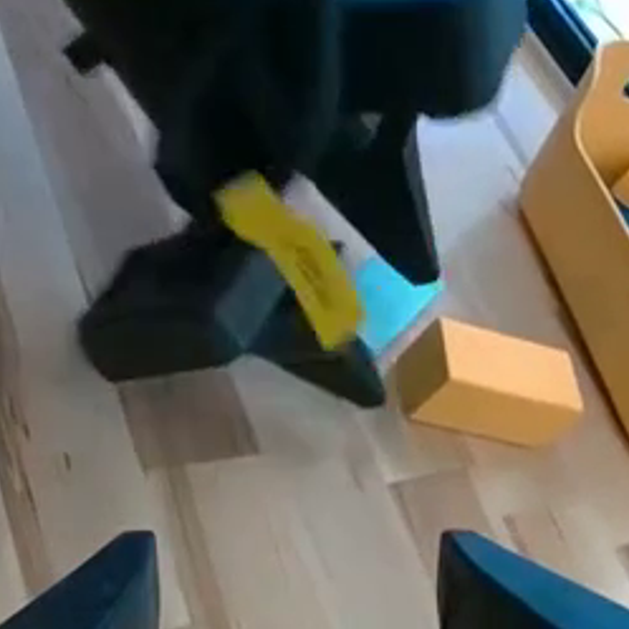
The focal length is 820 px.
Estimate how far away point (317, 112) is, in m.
0.218
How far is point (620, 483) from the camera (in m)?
0.339
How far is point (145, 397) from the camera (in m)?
0.272
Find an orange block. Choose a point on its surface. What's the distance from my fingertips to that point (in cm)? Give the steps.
Where the fingertips would meet: at (310, 565), depth: about 10.9 cm
Orange block: at (486, 385), depth: about 29.4 cm
Forward = object depth - fingertip depth = 29.4 - 10.9 = 18.5 cm
Right of the fingertips: about 8.1 cm
Down from the fingertips: about -3.3 cm
Total distance = sqrt(forward^2 + right^2 + down^2) = sqrt(18.5^2 + 8.1^2 + (-3.3)^2) = 20.5 cm
